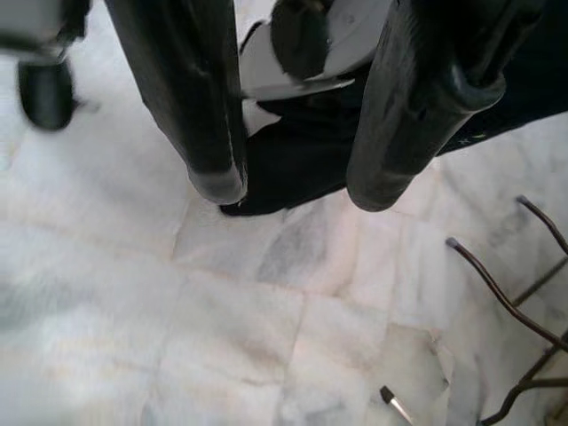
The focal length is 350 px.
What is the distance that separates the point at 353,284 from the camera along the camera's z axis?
33.41 inches

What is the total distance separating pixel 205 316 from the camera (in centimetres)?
66.5

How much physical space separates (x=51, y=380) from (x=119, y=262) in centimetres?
20.5

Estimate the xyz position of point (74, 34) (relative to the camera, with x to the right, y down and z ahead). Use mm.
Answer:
(-152, -133, 253)

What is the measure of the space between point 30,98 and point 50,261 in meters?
0.246

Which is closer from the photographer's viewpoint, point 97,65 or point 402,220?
point 97,65

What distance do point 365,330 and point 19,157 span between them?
0.778m

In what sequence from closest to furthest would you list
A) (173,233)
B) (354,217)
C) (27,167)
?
1. (27,167)
2. (173,233)
3. (354,217)

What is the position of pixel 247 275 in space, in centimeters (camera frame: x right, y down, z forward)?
(-7.4, 11.7, 70.9)

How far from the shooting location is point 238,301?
698 mm

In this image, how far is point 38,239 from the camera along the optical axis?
1.764 ft

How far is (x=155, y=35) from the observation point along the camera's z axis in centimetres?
7.2

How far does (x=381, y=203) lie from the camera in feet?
0.342

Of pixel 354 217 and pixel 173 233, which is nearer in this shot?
pixel 173 233

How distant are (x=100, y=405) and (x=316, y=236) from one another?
0.512m

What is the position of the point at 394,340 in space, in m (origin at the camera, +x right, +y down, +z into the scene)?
(0.286, 0.318, 0.905)

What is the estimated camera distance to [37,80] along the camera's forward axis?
50.6 centimetres

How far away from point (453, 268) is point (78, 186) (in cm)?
97.0

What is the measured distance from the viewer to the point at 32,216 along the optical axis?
53.3cm

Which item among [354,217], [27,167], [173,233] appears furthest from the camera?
[354,217]

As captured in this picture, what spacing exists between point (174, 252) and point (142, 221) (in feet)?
0.258

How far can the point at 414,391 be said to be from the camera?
0.923 metres

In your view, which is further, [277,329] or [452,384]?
[452,384]
